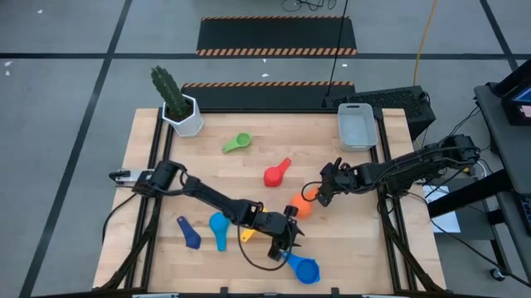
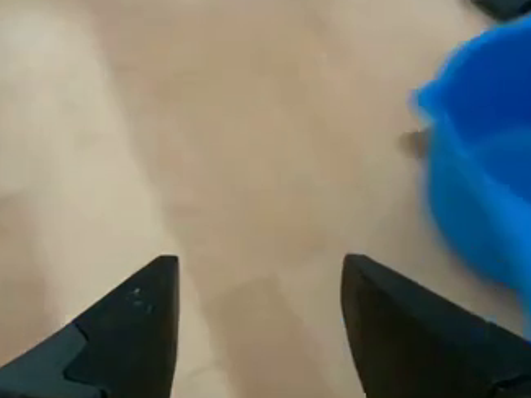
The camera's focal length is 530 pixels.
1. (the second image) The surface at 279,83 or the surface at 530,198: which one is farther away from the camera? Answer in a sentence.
The surface at 279,83 is farther.
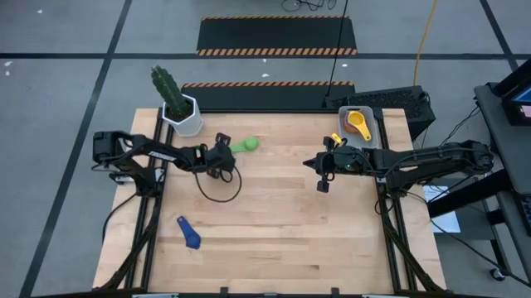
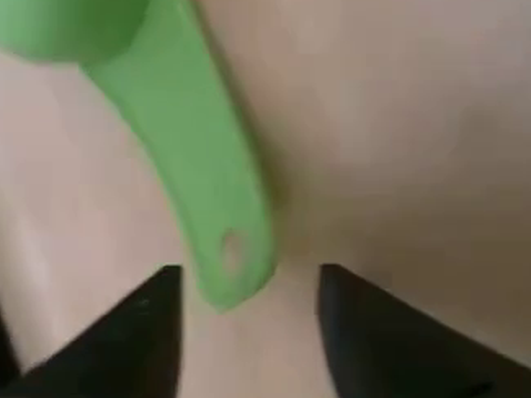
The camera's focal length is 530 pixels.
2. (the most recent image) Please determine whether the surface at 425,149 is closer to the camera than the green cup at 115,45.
yes
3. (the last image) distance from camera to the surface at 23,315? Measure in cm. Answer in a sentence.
I'd estimate 22.9 cm.
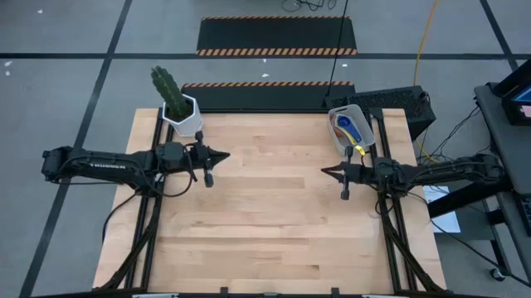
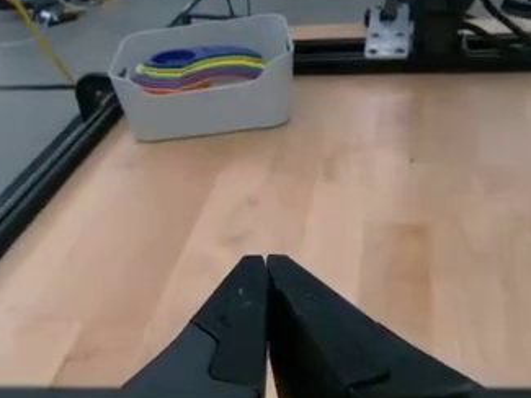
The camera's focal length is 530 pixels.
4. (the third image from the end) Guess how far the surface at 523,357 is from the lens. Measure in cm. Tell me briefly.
9.5 cm, roughly.
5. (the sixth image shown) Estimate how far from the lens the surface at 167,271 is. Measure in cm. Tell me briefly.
Maybe 40.8 cm.
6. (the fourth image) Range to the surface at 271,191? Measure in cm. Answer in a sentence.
The surface at 271,191 sits about 11.9 cm away.
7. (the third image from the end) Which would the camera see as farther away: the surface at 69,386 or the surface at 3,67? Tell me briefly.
The surface at 3,67.
